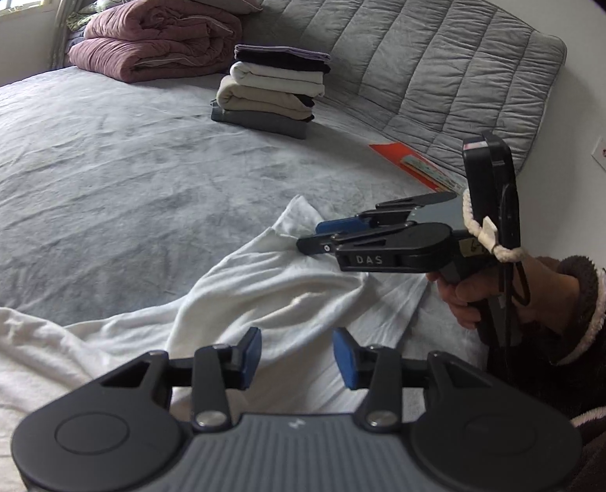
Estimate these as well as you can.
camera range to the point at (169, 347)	0.159 m
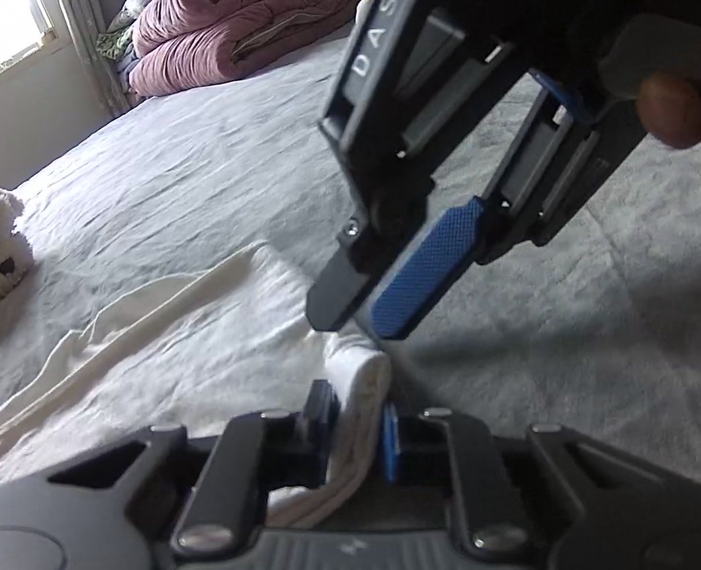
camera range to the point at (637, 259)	0.172 m
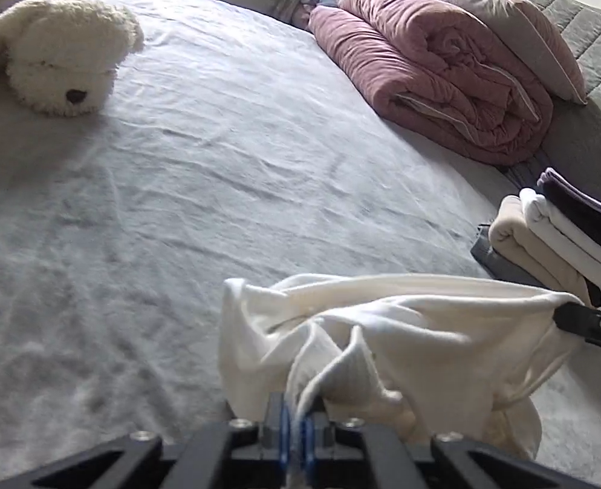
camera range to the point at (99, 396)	0.205 m
